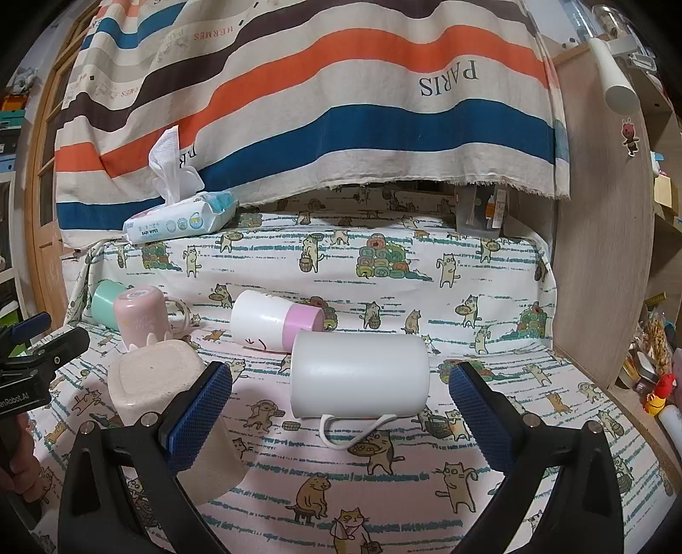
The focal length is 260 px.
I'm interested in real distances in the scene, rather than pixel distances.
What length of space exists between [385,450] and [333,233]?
0.284 m

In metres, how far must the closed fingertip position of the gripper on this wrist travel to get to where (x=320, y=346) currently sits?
0.081

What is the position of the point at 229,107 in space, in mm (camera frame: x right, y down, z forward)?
(-197, -318, 349)

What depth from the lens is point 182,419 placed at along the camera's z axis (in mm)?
66

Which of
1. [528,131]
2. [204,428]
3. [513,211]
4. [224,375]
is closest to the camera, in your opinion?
[204,428]

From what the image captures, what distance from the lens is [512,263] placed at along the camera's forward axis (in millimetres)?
357

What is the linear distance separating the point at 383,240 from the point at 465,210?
13.8 centimetres

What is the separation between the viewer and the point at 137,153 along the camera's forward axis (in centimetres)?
35.3

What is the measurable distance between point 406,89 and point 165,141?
0.401m

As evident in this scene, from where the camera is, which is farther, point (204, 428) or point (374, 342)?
point (374, 342)

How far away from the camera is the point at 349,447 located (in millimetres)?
191

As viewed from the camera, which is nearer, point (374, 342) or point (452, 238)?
point (374, 342)

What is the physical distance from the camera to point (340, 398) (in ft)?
0.644

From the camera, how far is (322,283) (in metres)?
0.372

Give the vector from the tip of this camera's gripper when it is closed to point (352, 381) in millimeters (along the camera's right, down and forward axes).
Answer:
(8, 37, 67)

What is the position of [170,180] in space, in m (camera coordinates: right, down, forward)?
(-0.297, -0.187, 0.357)

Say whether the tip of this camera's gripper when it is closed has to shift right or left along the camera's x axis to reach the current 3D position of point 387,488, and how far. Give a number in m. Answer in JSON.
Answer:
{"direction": "right", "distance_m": 0.033}

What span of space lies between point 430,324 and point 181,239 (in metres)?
0.434

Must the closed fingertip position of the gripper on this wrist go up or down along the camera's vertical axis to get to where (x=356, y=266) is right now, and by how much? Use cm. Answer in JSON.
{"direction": "up", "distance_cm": 6.7}

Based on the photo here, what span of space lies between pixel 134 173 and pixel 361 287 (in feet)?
1.690

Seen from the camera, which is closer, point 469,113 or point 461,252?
point 469,113

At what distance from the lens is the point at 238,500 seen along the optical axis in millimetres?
132

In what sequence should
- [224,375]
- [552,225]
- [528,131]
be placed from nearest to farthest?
[224,375], [528,131], [552,225]

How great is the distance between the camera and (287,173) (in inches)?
15.61

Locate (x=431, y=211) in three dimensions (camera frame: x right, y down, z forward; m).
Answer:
(0.181, -0.153, 0.490)

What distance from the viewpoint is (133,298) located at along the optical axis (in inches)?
10.59

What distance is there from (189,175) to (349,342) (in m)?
0.411
